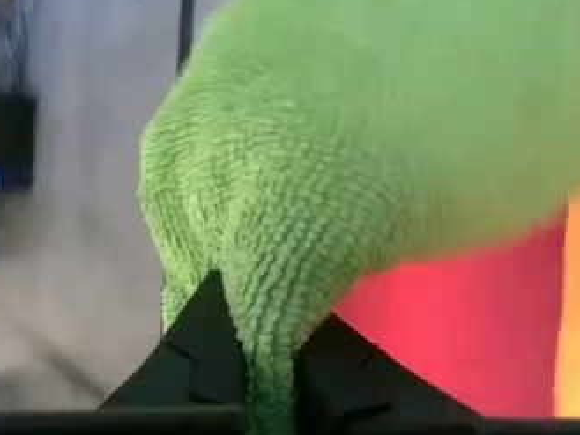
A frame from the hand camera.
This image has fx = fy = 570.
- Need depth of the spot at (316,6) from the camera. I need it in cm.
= 10.1
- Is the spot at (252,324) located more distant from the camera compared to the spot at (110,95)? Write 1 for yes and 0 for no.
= 0
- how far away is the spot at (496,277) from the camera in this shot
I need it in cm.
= 28.0
